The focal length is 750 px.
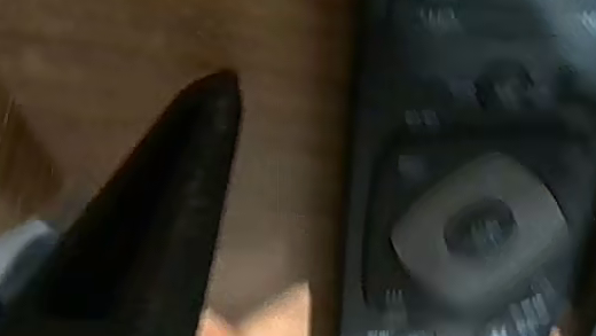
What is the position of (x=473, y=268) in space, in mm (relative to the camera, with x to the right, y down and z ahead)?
(33, 19, 138)

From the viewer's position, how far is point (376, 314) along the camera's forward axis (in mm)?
144

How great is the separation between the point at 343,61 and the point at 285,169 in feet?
0.083

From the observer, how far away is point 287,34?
5.19 inches

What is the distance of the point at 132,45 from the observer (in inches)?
5.14

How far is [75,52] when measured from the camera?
13.0 cm

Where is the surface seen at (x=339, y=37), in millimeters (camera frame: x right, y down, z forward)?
(8, -23, 132)

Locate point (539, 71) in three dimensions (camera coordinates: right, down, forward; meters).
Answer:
(0.041, -0.016, 0.121)

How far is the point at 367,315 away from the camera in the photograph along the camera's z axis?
144 millimetres

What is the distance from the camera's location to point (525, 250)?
0.449 feet

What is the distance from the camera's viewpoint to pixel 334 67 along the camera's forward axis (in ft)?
0.444

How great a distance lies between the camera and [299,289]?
6.50 inches

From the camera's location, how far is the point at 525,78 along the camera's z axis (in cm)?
12.1

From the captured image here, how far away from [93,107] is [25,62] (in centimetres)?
1.3
